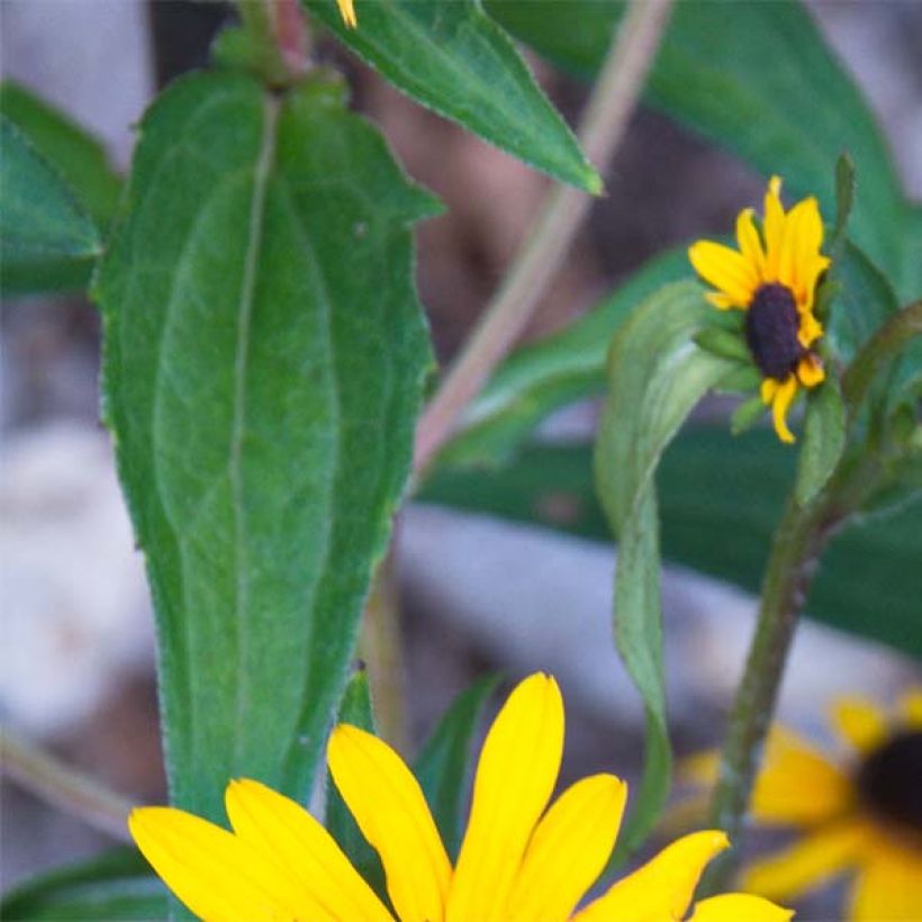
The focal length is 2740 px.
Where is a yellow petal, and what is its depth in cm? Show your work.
Position in the image: (806, 861)
Endpoints: (746, 889), (867, 832)
Size in the image = √((867 - 746)² + (889 - 832)²) = 134 px
Actual size ≈ 1.9 cm
Distance = focal length × actual size / size in the image = 2740 × 1.9 / 134 = 38.9 cm
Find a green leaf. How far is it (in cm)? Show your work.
Position in the image: (259, 409)
Endpoints: (219, 820), (270, 95)
Size in the image = √((270 - 219)² + (820 - 95)²) = 727 px
Actual size ≈ 7.2 cm
Distance = focal length × actual size / size in the image = 2740 × 7.2 / 727 = 27.1 cm
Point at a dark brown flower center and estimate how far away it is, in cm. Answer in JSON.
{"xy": [774, 331], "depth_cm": 24.6}
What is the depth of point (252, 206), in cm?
28.8
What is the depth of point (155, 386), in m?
0.269
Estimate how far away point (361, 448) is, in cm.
27.1
